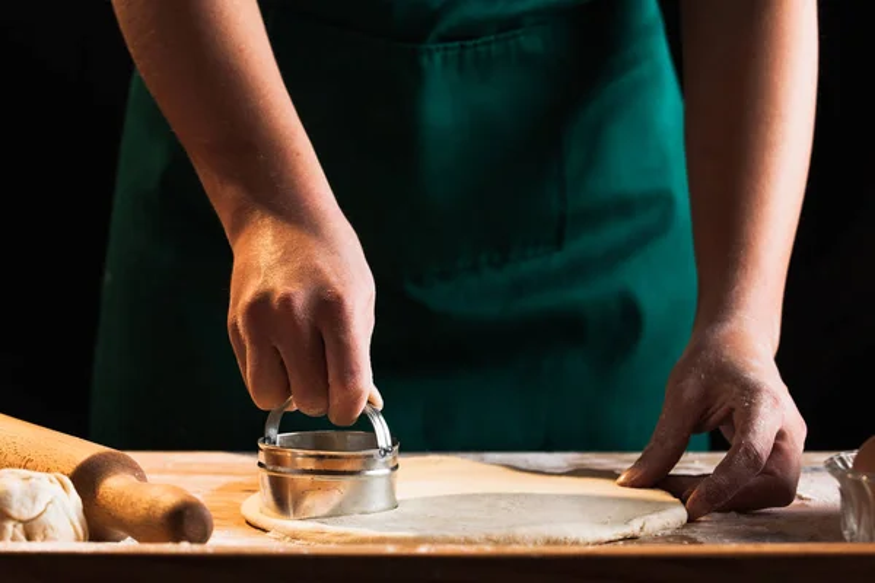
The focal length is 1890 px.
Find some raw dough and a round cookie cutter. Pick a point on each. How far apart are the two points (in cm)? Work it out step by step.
Raw dough: at (492, 509), depth ≈ 112.0 cm
Round cookie cutter: at (327, 470), depth ≈ 108.3 cm
Difference in the image plane ≈ 9.9 cm
Depth difference = 112.0 − 108.3 = 3.7 cm
Distance = √(difference in the image plane² + depth difference²) = √(9.9² + 3.7²) = 10.6 cm
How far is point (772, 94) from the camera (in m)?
1.308
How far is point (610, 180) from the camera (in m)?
1.505
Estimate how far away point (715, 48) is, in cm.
135.4
